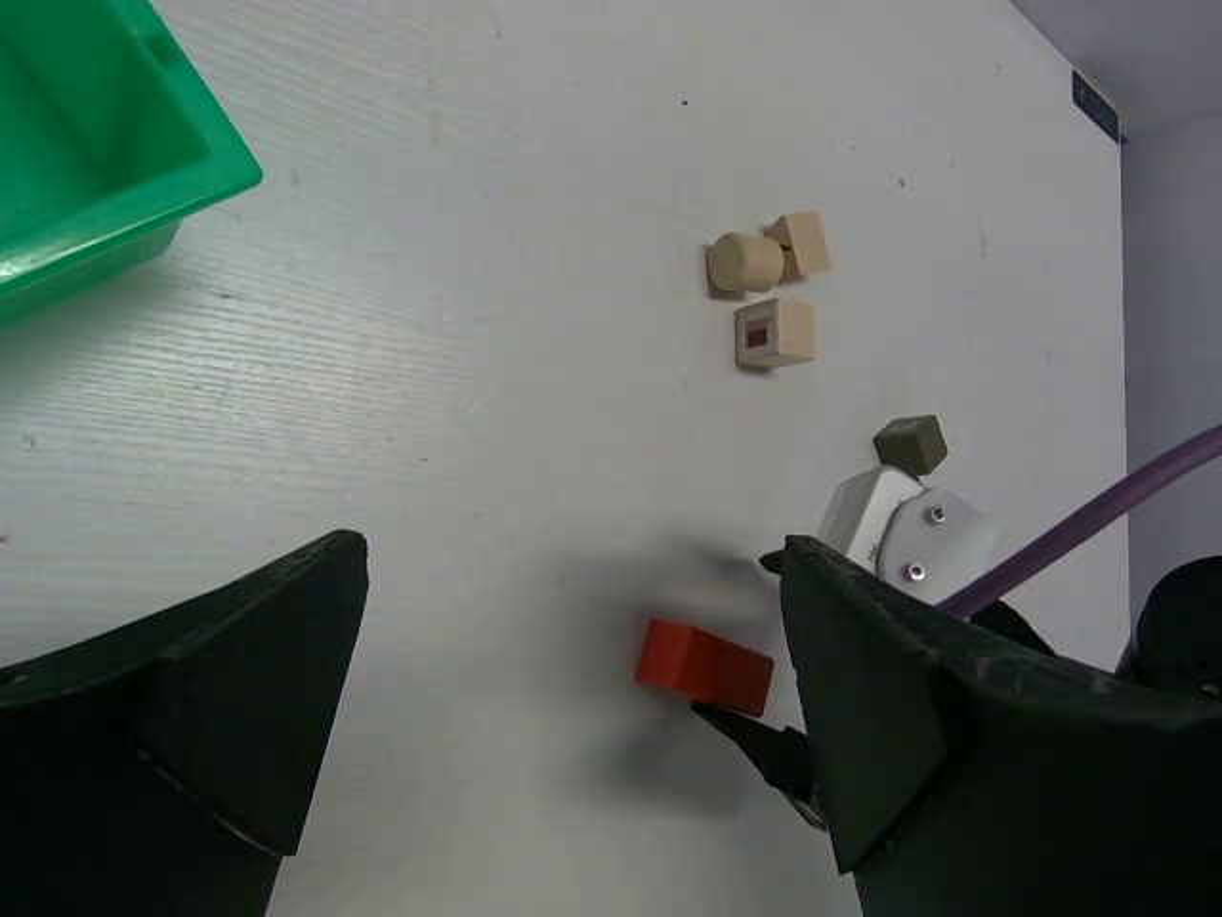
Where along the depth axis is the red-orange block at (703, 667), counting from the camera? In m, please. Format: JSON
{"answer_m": 0.341}

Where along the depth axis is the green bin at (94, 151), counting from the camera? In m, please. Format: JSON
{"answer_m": 0.233}

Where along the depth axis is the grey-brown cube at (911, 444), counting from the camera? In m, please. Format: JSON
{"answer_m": 0.455}

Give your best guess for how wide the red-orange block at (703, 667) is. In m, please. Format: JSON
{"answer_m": 0.030}

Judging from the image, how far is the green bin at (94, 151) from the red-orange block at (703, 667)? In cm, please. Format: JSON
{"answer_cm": 30.1}

